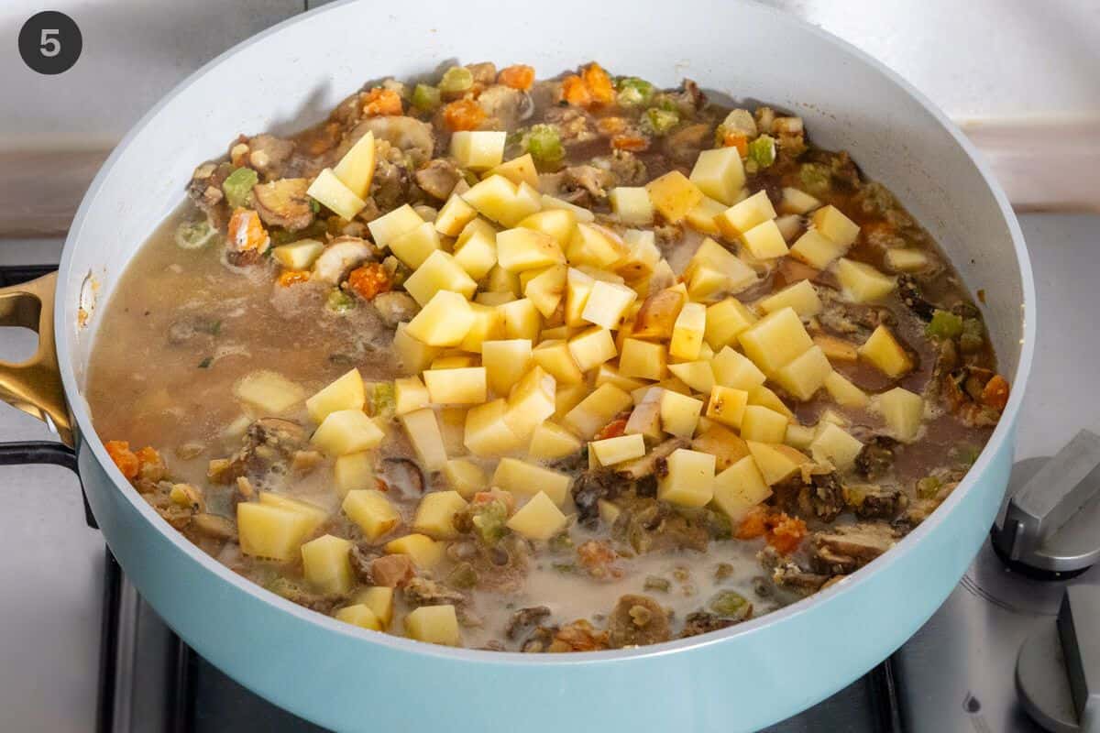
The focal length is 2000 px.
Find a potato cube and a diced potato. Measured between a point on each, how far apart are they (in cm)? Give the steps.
Potato cube: pixel (530, 479), depth: about 59.4 cm
Diced potato: pixel (271, 530), depth: about 57.6 cm
Offset in the image plane: about 7.6 cm
Depth offset = 59.4 - 57.6 = 1.8 cm
Straight-line distance = sqrt(offset in the image plane^2 + depth offset^2) = sqrt(7.6^2 + 1.8^2) = 7.8 cm
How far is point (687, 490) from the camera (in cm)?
58.5
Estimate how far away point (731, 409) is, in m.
0.60
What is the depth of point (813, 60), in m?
0.69
